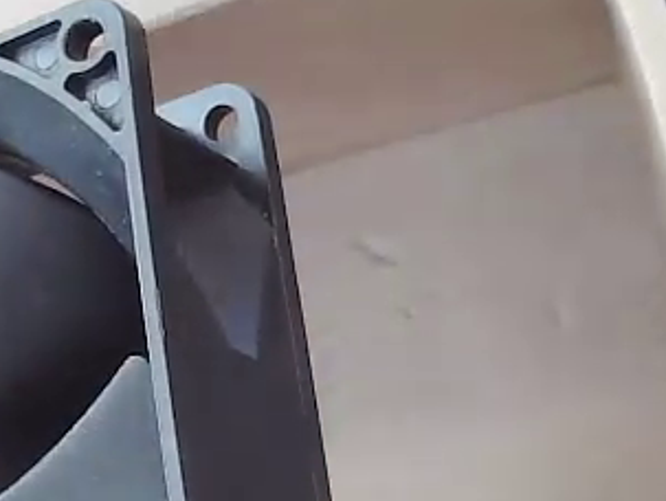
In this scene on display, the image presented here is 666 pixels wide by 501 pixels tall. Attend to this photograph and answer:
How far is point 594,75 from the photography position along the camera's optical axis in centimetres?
22.5

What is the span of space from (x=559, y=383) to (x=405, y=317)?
1.30 inches

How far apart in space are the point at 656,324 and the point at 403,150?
2.37 inches

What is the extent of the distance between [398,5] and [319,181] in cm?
7.5

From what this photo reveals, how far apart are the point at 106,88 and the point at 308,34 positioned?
45mm

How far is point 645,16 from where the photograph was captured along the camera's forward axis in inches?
5.54

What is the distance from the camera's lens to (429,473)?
0.231 meters

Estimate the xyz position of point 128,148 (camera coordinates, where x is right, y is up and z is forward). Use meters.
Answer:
(-0.024, 0.012, 0.140)

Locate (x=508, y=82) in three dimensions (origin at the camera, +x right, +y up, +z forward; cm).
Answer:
(3.3, 3.2, 22.2)

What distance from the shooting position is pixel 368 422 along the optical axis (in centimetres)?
23.6

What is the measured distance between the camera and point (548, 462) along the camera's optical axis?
0.737ft

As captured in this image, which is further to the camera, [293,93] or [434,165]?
[434,165]

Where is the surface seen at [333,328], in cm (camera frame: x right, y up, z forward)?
(0.0, -1.5, 24.0)

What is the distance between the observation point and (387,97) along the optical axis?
22.0cm

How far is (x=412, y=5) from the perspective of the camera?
0.174 metres

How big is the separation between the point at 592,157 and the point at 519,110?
0.017 metres

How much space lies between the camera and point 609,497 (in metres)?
0.220

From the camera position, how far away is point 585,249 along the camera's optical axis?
0.227 metres

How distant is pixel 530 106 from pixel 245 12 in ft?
0.282
